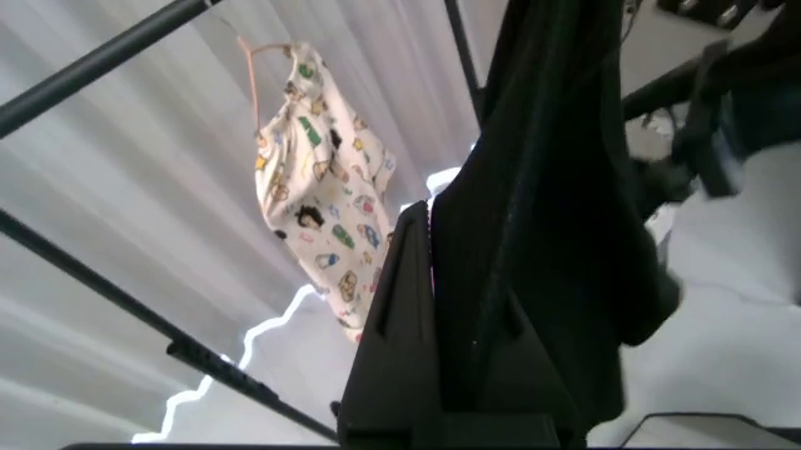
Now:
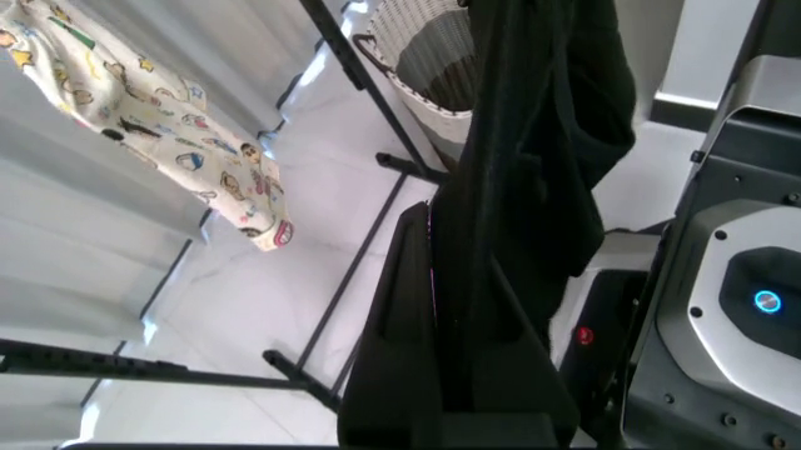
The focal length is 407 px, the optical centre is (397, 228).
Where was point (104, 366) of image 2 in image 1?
[228, 375]
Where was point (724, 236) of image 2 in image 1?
out of view
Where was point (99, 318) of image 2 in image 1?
[209, 317]
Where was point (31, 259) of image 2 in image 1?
[185, 253]
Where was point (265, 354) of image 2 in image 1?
[332, 404]
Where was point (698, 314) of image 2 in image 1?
out of view
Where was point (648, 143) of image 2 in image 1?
[793, 329]
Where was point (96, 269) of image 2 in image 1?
[224, 276]
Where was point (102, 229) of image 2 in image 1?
[241, 245]
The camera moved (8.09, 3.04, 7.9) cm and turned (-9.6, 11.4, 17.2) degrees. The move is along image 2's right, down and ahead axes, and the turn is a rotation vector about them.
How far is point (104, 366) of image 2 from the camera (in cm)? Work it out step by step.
Match in image 1: (228, 375)
Lens distortion: small
Without the rotation = (228, 375) rotated by (9.6, -11.4, -17.2) degrees = (183, 369)
Shift in x = 183 − 104 = 79 px
Pixels from centre = 183 − 397 = -214 px
Depth = (focal length × move right − pixels from centre × move ahead) / shift = (407 × 8.09 − (-214) × 7.9) / 79 = (3292.63 − (-1690.6)) / 79 = 4983.23 / 79 = 63.1 cm
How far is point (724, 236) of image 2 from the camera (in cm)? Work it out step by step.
Match in image 1: out of view, so can't triangulate
Depth ≈ 28.5 cm
